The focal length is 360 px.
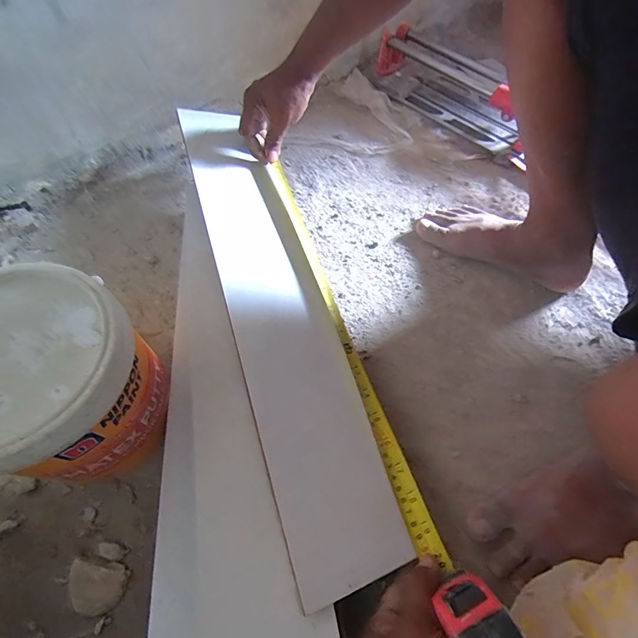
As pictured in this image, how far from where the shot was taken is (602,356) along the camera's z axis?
1.506 ft

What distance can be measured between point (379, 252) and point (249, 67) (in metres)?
0.380

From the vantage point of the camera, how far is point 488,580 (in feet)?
1.098

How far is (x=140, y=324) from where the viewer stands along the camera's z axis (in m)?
0.445

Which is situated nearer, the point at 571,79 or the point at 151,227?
the point at 571,79

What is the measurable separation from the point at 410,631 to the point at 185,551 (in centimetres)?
17.7

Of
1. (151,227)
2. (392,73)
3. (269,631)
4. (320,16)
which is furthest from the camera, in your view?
(392,73)

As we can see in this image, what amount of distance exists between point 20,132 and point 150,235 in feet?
0.595

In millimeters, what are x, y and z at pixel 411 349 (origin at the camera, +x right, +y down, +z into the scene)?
(116, 39, 450)

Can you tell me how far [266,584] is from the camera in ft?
0.887

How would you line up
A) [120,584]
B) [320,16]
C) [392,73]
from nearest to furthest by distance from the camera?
[120,584]
[320,16]
[392,73]

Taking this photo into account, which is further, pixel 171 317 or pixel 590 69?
pixel 171 317

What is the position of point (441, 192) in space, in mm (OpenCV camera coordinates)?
(205, -212, 596)

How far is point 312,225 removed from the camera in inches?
21.38

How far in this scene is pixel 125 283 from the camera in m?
0.474

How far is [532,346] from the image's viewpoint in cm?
46.1

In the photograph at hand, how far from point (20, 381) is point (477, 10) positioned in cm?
117.6

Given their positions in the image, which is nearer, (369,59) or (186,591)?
(186,591)

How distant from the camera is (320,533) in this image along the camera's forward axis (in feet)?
0.938

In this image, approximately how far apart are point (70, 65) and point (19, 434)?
0.434 meters

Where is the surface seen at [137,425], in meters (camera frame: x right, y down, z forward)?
(-0.160, 0.094, 0.314)

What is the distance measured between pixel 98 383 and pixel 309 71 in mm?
407

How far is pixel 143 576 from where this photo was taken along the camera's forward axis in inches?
12.59
